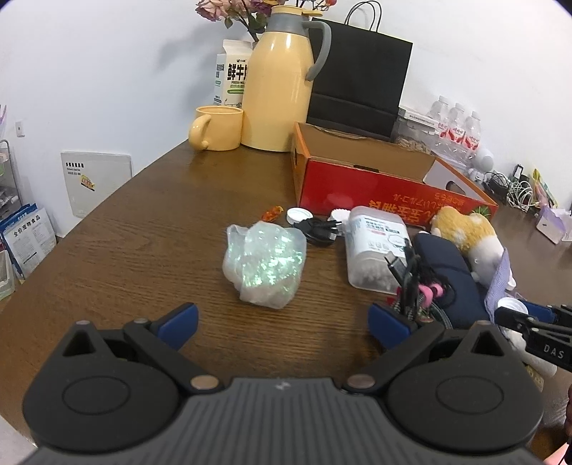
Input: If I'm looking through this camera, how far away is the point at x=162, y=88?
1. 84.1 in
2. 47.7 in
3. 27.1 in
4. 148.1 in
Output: 3
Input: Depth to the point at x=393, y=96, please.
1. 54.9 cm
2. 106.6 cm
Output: 1
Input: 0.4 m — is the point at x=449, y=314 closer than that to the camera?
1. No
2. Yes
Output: 2
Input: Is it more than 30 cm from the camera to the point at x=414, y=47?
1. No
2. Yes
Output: 2
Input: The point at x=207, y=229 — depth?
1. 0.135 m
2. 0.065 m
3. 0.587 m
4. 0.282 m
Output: 4
